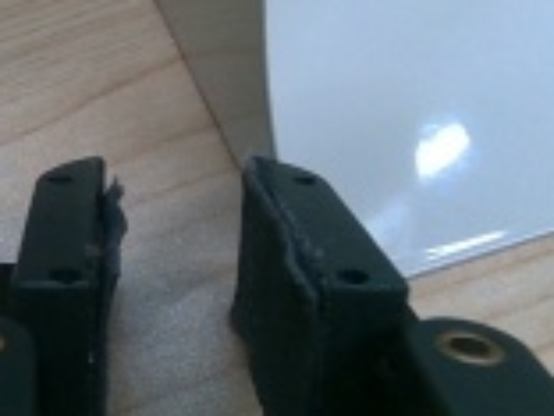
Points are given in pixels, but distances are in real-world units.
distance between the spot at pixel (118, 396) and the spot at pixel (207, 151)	1.7 inches
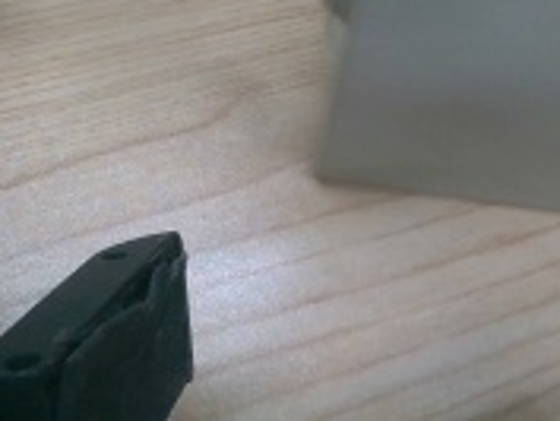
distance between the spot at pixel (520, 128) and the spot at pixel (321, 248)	1.7 inches
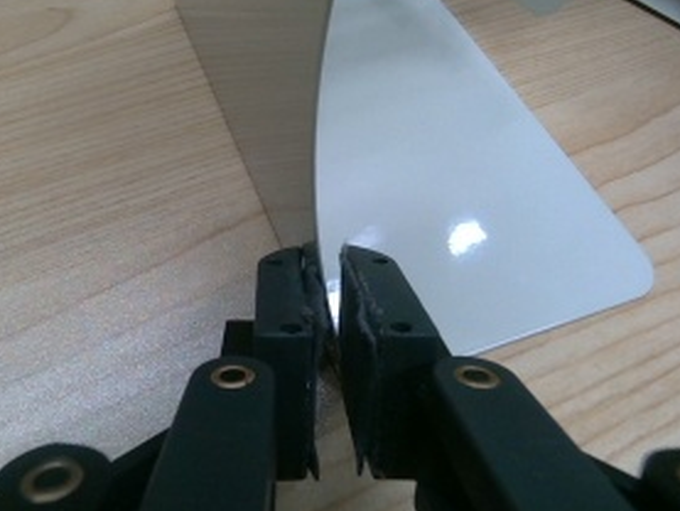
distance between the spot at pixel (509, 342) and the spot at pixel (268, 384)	2.8 inches
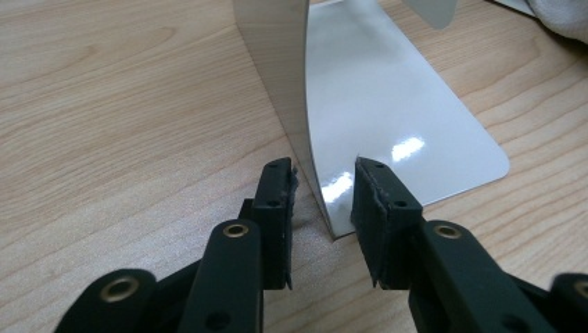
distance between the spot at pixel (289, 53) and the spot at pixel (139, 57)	3.9 inches
